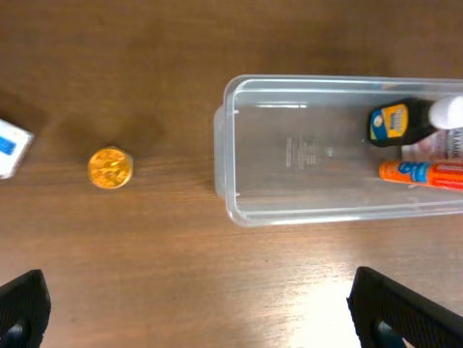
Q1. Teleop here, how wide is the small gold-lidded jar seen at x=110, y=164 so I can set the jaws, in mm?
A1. Approximately 42mm.

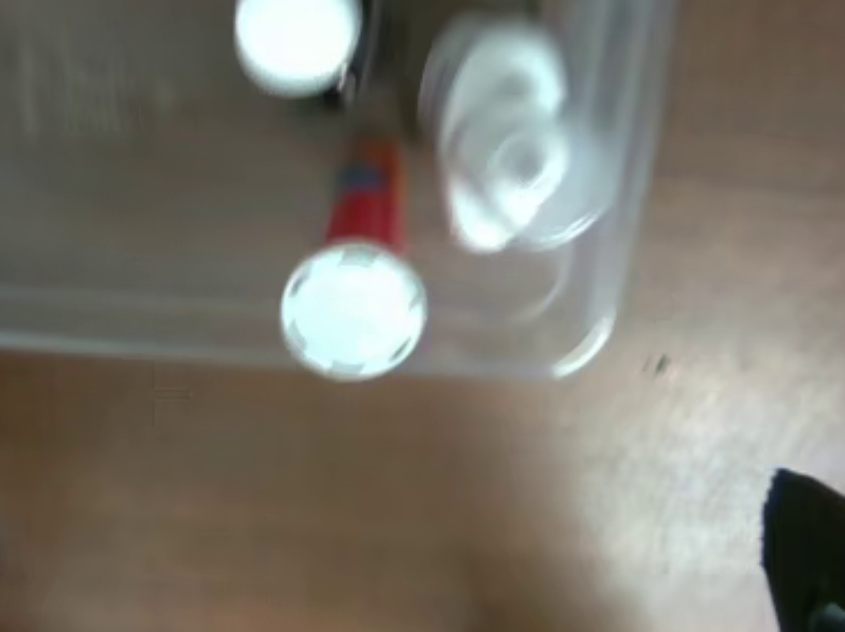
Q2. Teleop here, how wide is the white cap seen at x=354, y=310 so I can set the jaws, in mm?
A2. Approximately 34mm.

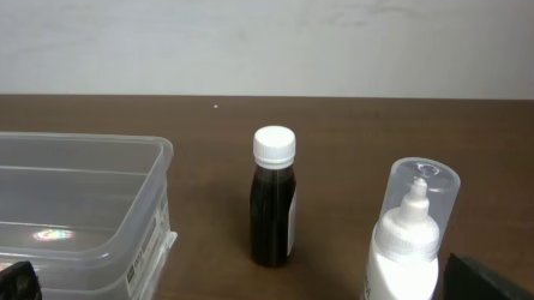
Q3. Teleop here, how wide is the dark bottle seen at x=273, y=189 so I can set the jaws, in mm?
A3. Approximately 33mm.

